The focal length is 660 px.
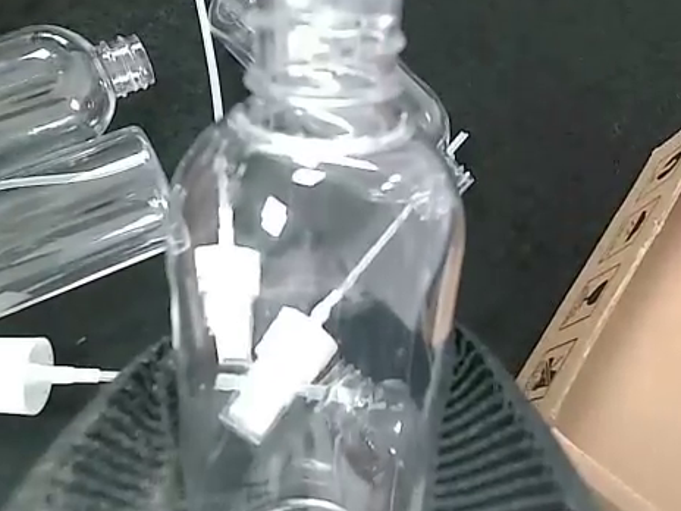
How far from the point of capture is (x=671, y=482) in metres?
0.235

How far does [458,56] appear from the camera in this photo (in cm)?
27.3

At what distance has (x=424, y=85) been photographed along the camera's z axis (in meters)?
0.267

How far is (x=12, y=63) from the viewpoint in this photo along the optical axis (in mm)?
239

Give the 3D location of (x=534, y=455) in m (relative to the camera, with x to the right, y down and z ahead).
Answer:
(0.032, 0.033, 0.111)

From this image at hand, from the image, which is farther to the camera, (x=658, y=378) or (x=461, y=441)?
(x=658, y=378)

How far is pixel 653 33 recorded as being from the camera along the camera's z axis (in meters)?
0.293

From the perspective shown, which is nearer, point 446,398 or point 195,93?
point 446,398

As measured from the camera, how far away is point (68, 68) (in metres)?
0.238

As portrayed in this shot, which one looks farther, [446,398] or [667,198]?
[667,198]

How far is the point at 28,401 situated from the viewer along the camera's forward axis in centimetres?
21.1

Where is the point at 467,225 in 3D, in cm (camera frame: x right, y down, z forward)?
(4.9, -1.2, 25.4)

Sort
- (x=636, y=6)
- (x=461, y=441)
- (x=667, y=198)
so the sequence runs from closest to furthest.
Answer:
(x=461, y=441) < (x=667, y=198) < (x=636, y=6)

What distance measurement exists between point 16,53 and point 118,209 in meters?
0.072

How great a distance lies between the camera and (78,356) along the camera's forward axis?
0.727 ft

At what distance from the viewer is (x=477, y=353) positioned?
13.8cm

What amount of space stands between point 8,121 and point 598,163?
224mm

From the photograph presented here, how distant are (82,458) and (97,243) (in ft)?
0.428

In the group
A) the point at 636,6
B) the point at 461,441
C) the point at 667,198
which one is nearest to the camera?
the point at 461,441

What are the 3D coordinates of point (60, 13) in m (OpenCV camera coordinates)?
(-0.106, -0.091, 0.250)

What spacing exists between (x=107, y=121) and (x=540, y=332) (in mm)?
176

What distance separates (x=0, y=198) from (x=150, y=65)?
0.071 metres

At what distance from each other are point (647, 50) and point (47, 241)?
0.256m
